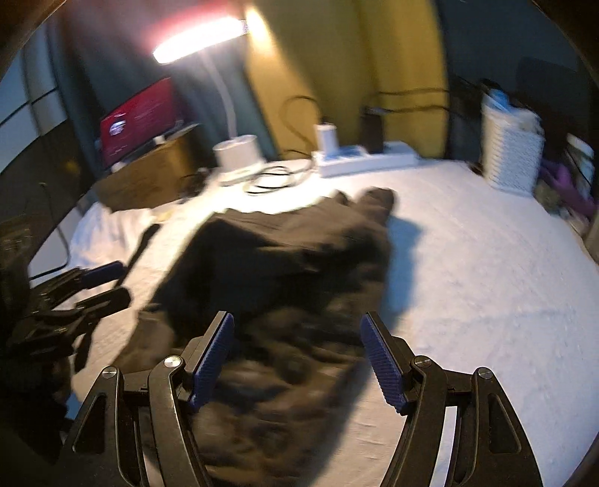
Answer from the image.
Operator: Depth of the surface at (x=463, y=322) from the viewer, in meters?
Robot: I'd estimate 0.166 meters.
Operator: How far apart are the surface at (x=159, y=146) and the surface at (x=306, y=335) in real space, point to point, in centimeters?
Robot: It's about 47.3 centimeters.
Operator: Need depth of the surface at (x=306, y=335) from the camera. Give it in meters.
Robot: That's 0.181 meters.
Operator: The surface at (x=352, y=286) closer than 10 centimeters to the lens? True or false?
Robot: false
